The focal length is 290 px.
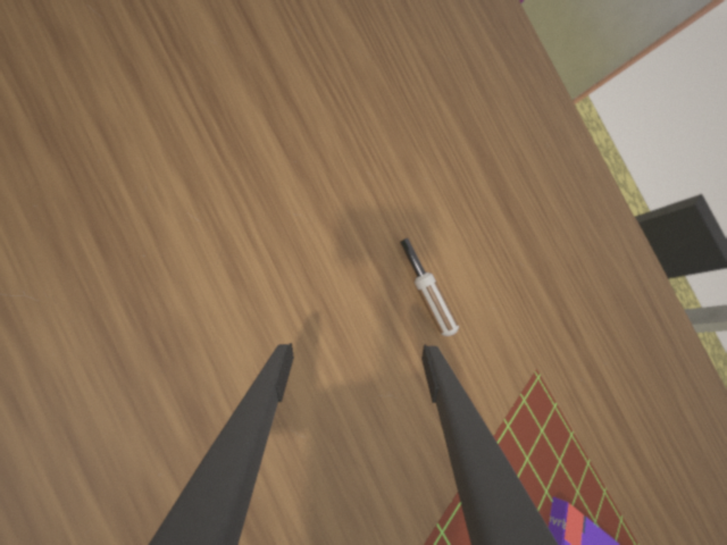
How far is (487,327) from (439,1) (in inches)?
18.86

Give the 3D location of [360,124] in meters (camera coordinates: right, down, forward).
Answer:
(-0.003, -0.145, 0.283)

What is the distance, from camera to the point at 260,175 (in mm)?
218

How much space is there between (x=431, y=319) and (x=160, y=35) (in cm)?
30.3

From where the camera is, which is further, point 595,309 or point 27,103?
point 595,309

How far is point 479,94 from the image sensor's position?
0.413 metres

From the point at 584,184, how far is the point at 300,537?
2.050 ft

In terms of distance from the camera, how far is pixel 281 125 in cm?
23.8

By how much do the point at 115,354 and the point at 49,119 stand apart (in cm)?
14.0

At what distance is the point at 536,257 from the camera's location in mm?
370

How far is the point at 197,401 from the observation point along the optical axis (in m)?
0.163

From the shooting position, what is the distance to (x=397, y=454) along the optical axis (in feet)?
0.690

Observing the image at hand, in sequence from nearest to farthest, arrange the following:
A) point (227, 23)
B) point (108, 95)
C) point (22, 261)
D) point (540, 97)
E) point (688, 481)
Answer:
1. point (22, 261)
2. point (108, 95)
3. point (227, 23)
4. point (688, 481)
5. point (540, 97)

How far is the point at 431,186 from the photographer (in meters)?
0.308

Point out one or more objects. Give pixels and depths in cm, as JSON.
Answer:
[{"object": "screwdriver", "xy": [431, 293], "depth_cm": 24.6}]

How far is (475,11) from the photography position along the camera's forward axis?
481mm

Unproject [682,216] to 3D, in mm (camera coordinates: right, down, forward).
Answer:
(1549, -273, 1401)
